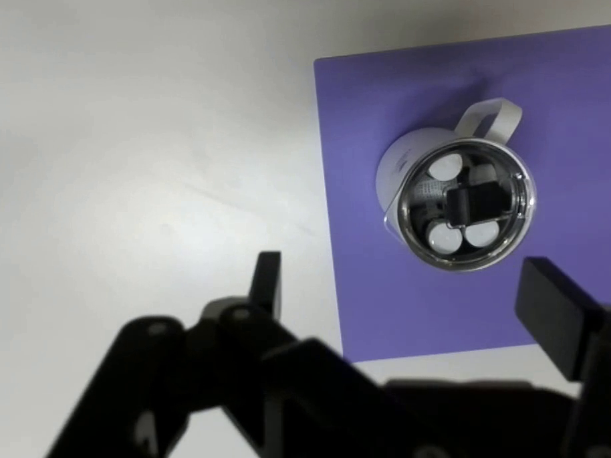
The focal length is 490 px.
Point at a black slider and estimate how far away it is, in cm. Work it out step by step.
Pixel: (480, 202)
Endpoints: (445, 209), (509, 197)
Span in pixels = sqrt((509 - 445)**2 + (209 - 197)**2) = 65 px
Real span ~ 4.0 cm
Distance from the camera = focal length * real span / span in pixels = 490 * 4.0 / 65 = 30.2 cm
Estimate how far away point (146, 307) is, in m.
0.426
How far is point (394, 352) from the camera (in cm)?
43.7
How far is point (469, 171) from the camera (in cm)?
32.6
